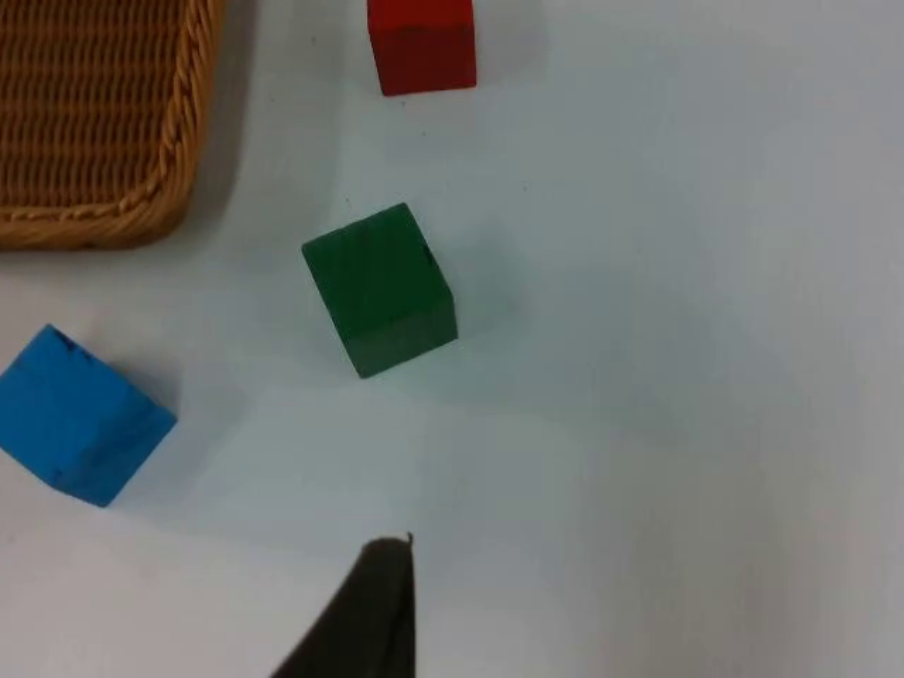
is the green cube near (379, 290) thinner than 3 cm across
Nope.
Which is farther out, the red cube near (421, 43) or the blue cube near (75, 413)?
The red cube.
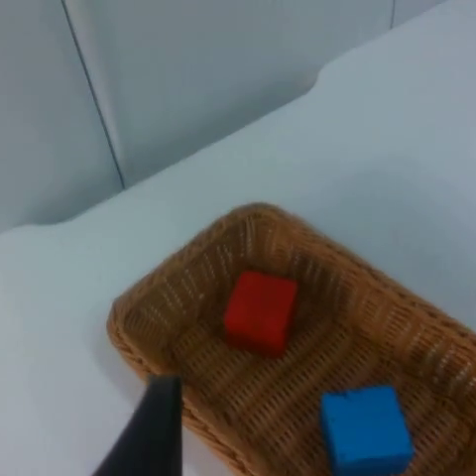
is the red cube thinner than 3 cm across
Nope.
